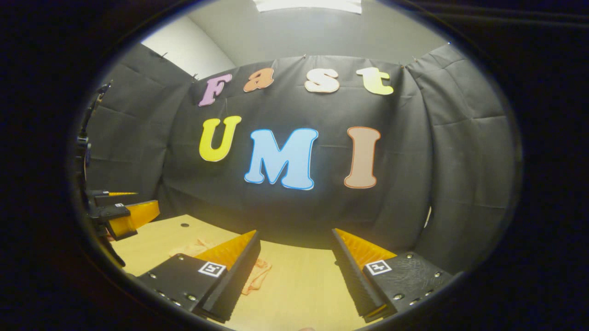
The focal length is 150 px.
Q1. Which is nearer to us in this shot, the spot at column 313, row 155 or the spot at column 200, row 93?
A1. spot at column 313, row 155

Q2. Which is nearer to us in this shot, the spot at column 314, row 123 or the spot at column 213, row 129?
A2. spot at column 314, row 123

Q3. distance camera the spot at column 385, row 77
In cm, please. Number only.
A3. 53.6

